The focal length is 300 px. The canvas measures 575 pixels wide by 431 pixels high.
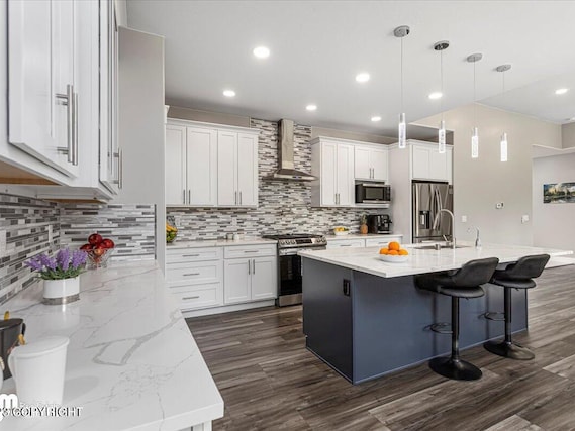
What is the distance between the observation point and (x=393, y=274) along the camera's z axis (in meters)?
1.85

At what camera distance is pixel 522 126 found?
6159mm

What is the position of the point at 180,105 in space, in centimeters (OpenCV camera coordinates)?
(-146, -151, 420)

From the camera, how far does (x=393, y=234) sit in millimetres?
5285

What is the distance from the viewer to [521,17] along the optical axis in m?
2.36

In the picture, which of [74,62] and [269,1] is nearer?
[74,62]

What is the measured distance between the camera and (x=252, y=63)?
3082 millimetres

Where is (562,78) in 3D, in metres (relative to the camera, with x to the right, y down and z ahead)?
(3.98, -1.99, 4.29)

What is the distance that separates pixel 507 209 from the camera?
19.3 ft

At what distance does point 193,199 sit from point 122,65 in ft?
6.11

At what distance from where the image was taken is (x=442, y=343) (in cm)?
264

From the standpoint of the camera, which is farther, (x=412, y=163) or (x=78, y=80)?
(x=412, y=163)

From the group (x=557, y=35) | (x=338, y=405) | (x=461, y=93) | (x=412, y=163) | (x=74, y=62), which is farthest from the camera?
(x=412, y=163)

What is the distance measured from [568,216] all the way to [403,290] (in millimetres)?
7517

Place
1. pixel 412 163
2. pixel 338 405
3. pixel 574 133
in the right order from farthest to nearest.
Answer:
pixel 574 133 → pixel 412 163 → pixel 338 405

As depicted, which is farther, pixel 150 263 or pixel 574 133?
pixel 574 133

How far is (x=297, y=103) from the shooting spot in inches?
162

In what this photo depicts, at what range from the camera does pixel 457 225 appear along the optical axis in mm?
5398

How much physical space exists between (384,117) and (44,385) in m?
4.99

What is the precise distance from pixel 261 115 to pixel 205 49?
70.4 inches

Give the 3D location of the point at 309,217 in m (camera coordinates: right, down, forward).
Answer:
(0.39, 0.03, 5.17)

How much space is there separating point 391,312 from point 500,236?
189 inches

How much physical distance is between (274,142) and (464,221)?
146 inches
